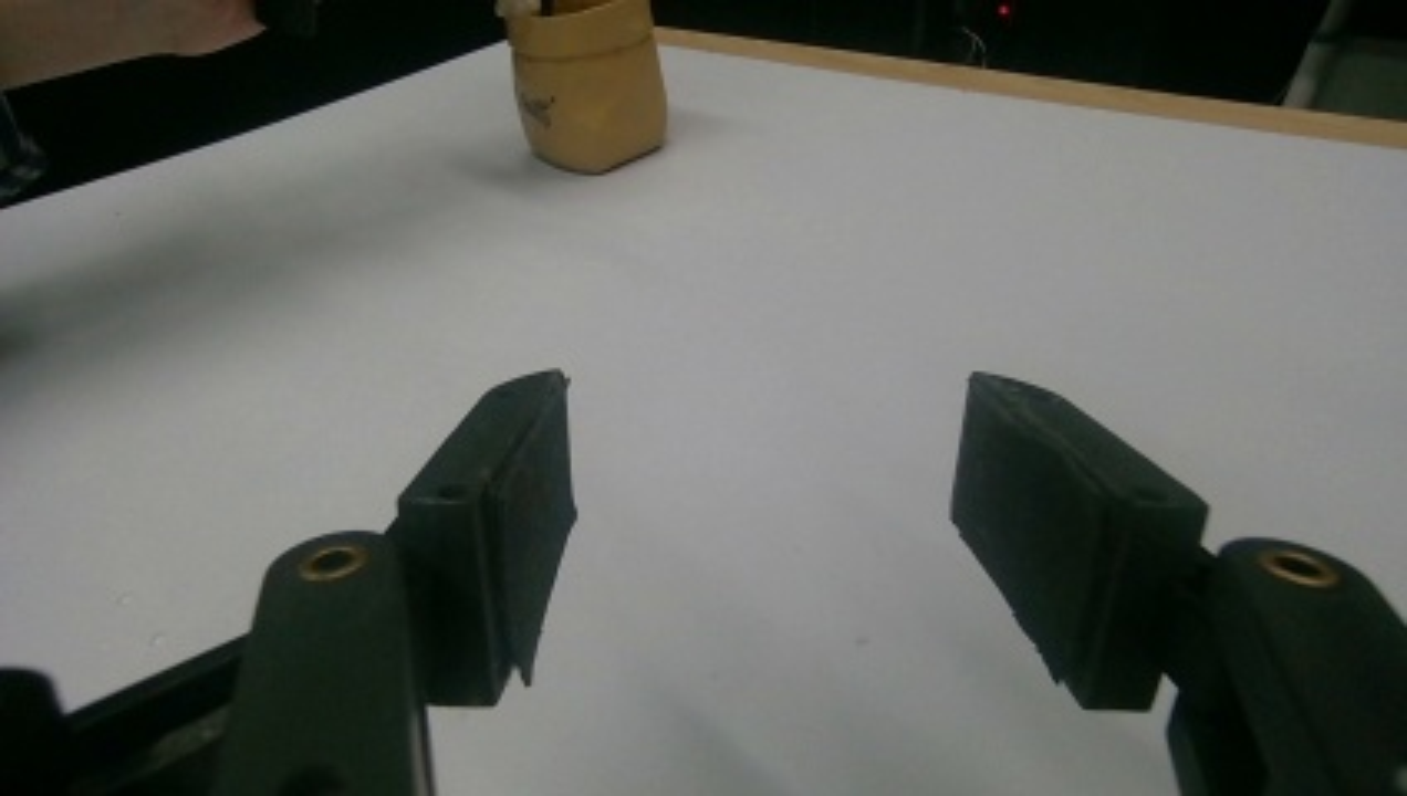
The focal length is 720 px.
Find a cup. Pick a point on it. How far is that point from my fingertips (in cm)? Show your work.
Where the fingertips would meet: at (759, 440), depth ~ 11.2 cm
Cup: at (589, 77), depth ~ 34.4 cm
Ahead = object depth - fingertip depth = 34.4 - 11.2 = 23.2 cm
Right of the fingertips ~ -6.3 cm
Down from the fingertips ~ -16.0 cm
Distance = sqrt(ahead**2 + right**2 + down**2) = sqrt(23.2**2 + (-6.3)**2 + (-16.0)**2) = 28.9 cm
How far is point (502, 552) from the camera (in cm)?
7.4
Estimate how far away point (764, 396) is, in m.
0.228
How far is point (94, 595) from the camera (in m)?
0.197
